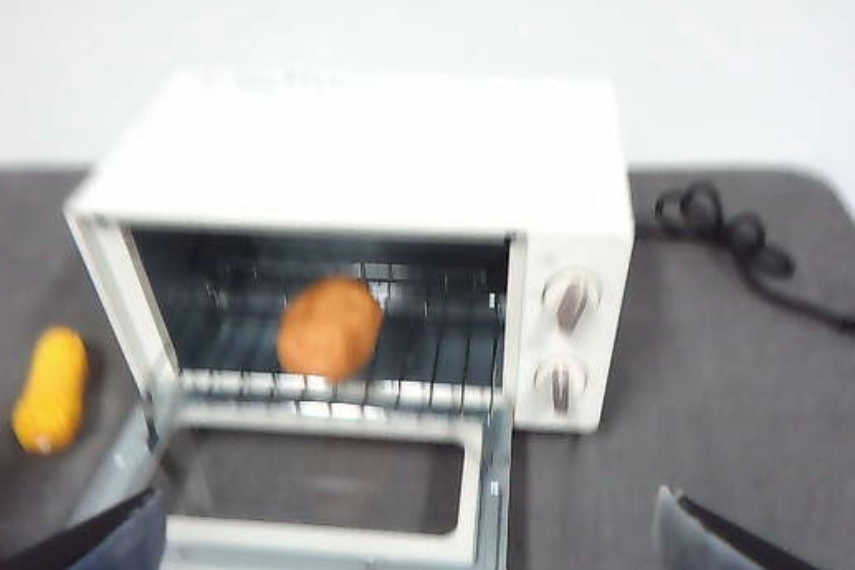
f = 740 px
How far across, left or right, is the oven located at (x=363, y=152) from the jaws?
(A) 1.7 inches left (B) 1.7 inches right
A
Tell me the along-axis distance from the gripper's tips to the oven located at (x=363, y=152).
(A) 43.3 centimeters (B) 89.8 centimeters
A
